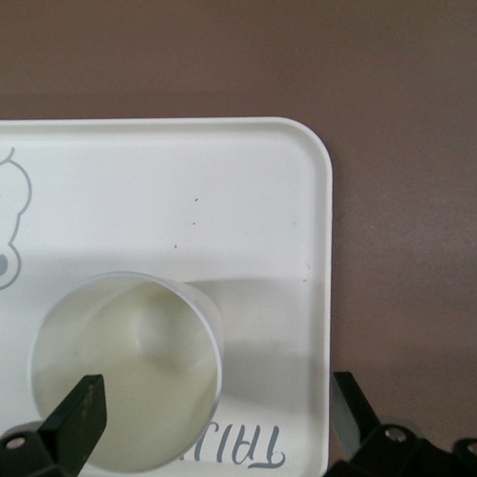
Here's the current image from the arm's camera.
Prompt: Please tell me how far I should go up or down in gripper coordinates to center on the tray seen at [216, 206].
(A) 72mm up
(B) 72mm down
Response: A

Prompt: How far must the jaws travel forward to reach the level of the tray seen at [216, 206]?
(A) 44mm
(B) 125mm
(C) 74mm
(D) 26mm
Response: C

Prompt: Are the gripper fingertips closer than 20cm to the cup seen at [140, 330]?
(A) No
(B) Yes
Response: B

